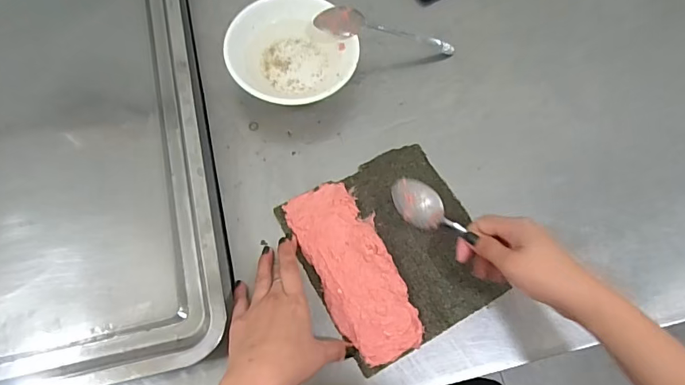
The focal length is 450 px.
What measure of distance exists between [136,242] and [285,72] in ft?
0.826

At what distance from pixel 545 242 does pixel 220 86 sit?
15.42 inches

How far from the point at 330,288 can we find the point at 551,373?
97.8 cm

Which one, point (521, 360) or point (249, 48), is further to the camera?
point (249, 48)

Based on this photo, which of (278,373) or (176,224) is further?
(176,224)

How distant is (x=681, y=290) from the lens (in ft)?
1.528

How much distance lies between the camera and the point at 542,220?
50.0 cm

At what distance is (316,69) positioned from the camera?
1.770 feet

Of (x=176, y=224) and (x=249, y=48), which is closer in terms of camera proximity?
(x=176, y=224)

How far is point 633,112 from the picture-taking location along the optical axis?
531 millimetres

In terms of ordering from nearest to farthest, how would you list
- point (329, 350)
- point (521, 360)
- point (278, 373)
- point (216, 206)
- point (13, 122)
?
point (278, 373) < point (329, 350) < point (521, 360) < point (216, 206) < point (13, 122)

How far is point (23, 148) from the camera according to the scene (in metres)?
0.533

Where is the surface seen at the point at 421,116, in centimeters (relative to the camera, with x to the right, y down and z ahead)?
(9.2, -8.7, 53.3)

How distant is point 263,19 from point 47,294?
0.378 meters

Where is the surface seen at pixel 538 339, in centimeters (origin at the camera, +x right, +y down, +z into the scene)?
(19.6, 14.9, 44.6)

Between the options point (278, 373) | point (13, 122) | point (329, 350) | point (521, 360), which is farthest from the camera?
point (13, 122)

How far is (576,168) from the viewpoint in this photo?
0.516 metres

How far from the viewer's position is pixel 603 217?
1.635ft

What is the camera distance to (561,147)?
0.524 meters

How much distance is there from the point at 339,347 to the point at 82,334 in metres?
0.252

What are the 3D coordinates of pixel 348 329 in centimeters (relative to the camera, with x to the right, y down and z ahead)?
(0.6, 13.4, 43.6)

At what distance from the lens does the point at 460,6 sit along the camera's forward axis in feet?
1.963

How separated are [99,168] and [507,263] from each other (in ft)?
1.436
